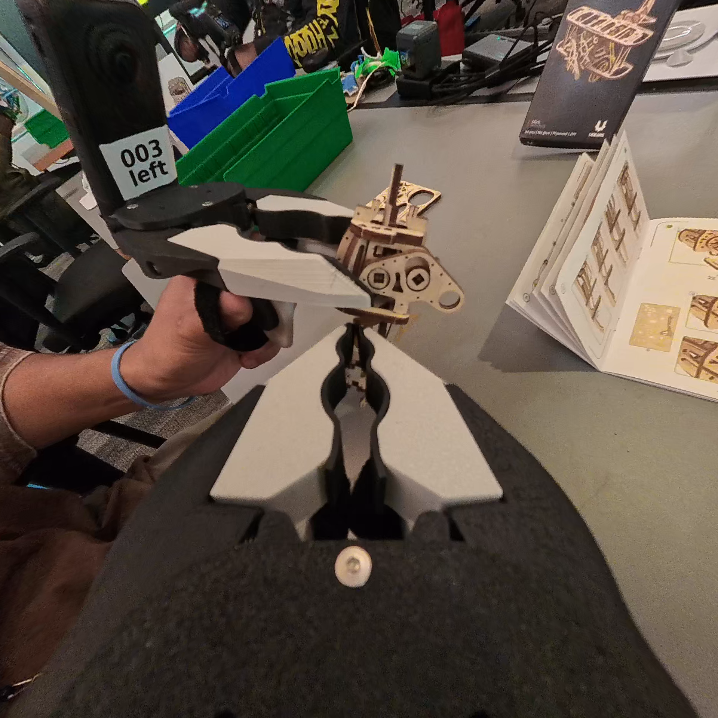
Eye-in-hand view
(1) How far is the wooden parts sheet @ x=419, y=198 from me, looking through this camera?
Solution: 409 mm
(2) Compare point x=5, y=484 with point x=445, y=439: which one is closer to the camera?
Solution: point x=445, y=439
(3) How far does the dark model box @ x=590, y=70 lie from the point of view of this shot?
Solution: 309 mm
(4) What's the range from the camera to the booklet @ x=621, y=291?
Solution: 241 mm
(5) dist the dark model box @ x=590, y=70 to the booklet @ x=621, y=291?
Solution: 254 mm
